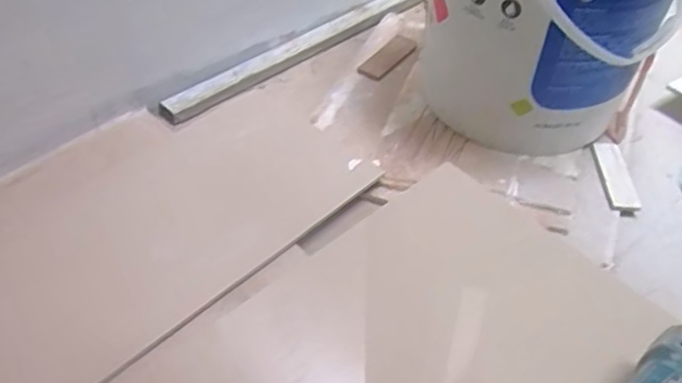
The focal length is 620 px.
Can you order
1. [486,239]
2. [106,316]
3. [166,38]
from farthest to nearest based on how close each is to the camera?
[486,239] → [166,38] → [106,316]

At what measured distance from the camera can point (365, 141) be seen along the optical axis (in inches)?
30.20

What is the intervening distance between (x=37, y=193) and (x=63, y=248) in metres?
0.083

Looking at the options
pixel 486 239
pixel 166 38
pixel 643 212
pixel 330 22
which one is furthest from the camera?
pixel 486 239

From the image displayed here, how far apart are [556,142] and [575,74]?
0.335ft

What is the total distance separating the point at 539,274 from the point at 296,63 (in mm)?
1751

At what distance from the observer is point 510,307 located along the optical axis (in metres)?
2.408

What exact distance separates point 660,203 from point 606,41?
21.2cm

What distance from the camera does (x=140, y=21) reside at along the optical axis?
2.466ft

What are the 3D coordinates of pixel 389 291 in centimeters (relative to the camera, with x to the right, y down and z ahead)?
(19.8, 40.6, 253.5)

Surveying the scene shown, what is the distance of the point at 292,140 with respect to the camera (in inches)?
30.07

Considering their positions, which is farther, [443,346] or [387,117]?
[443,346]

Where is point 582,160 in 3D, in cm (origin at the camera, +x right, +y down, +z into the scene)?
(28.8, -3.7, 74.3)

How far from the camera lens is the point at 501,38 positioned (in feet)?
2.135

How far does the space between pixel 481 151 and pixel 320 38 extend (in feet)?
1.061

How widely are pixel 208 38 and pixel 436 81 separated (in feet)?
1.003

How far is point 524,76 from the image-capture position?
663mm

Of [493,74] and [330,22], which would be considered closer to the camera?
[493,74]

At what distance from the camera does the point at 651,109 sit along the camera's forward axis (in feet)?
2.726

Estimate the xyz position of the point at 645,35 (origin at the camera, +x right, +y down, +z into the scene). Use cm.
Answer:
(31.3, -16.1, 64.1)

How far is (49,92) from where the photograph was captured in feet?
2.340

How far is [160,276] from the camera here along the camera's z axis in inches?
25.94

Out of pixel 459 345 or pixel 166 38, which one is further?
pixel 459 345
